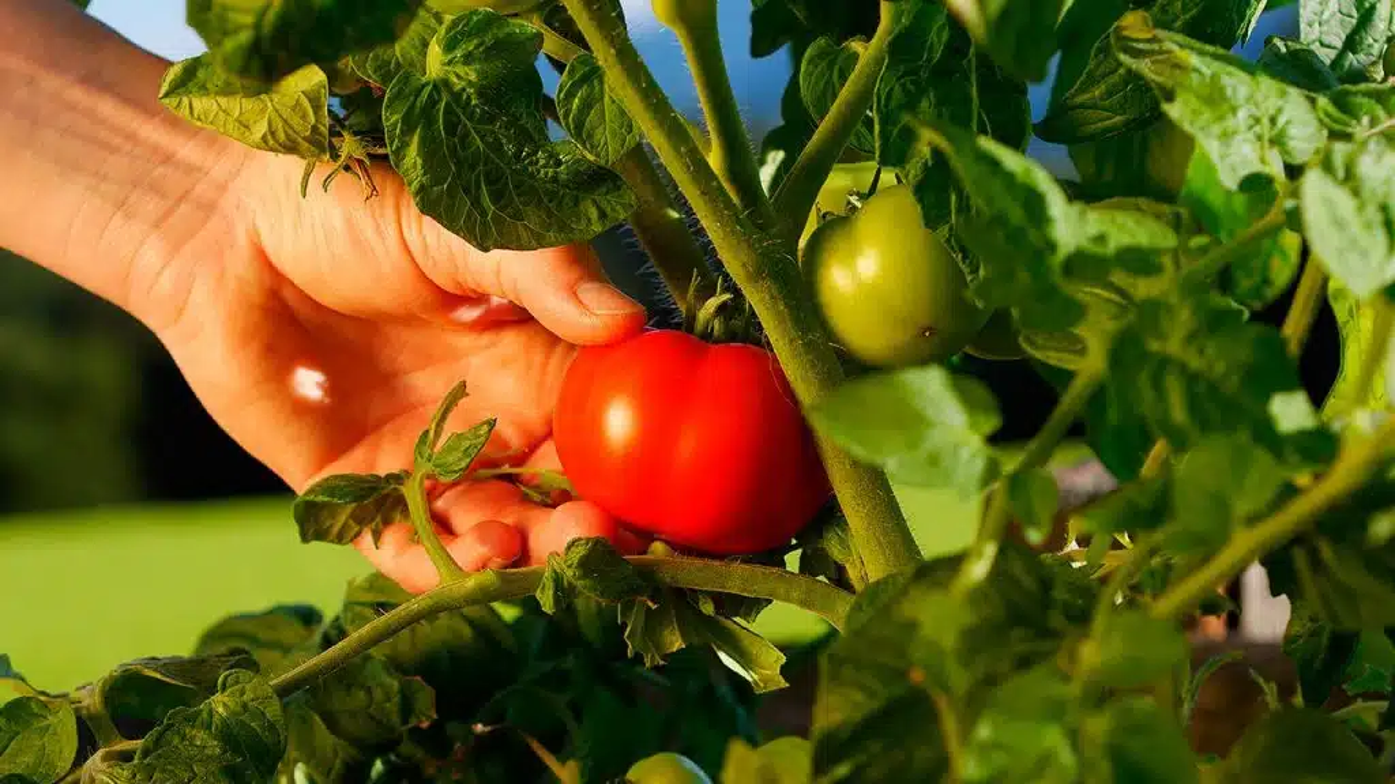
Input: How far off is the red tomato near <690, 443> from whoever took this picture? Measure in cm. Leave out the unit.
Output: 62
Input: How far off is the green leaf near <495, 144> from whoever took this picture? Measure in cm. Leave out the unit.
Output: 54
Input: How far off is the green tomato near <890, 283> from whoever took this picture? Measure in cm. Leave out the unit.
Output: 55
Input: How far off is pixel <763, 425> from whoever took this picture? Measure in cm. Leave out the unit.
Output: 61
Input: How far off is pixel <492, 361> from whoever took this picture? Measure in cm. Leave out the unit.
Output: 82
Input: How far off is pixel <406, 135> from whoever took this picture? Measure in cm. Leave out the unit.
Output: 53
